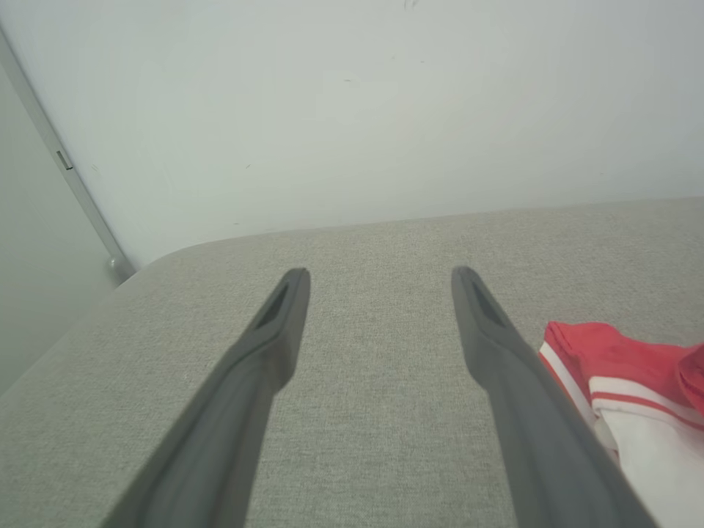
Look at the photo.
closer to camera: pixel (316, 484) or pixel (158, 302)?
Pixel (316, 484).

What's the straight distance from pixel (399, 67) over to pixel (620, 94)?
Approx. 34.6 cm.

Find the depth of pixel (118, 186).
Approx. 74.2 cm.

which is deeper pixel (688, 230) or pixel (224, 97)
Pixel (224, 97).

